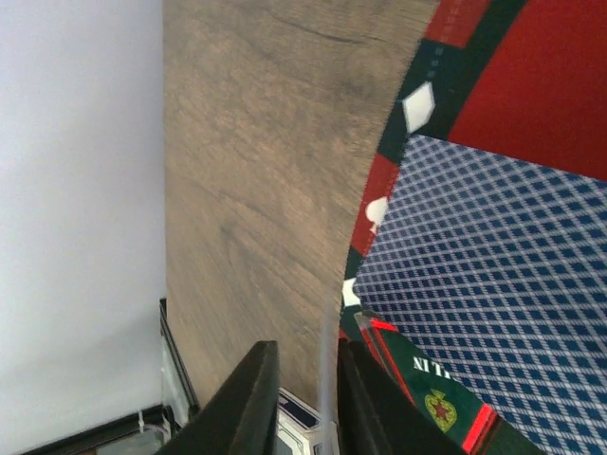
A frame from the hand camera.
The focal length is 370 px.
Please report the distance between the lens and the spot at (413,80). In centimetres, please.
around 12.4 cm

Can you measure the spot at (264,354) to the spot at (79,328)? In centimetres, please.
around 62.4 cm

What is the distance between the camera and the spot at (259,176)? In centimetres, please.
around 24.1 cm

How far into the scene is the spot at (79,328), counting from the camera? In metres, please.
around 0.584 m

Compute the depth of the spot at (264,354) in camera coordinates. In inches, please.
around 3.2 in

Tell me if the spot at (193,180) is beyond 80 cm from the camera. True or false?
false

